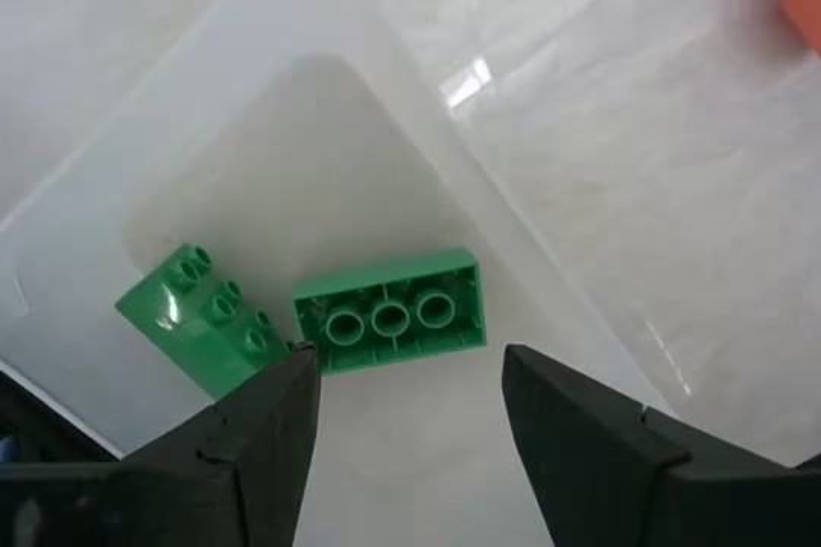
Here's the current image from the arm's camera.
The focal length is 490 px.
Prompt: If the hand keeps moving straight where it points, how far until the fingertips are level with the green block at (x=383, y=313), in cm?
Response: 6.5 cm.

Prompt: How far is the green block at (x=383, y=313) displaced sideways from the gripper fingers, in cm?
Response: 0.5 cm left.

